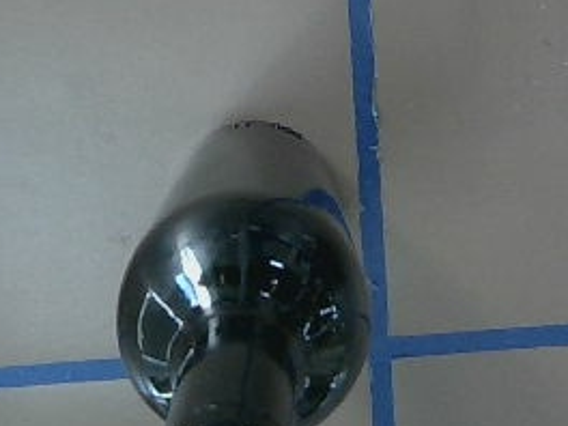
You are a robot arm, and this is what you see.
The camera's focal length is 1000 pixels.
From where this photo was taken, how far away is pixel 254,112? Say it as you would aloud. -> forty-three centimetres
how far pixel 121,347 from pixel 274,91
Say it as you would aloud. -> seventeen centimetres
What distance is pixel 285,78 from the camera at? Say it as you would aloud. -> forty-two centimetres
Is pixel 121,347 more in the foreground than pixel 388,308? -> yep
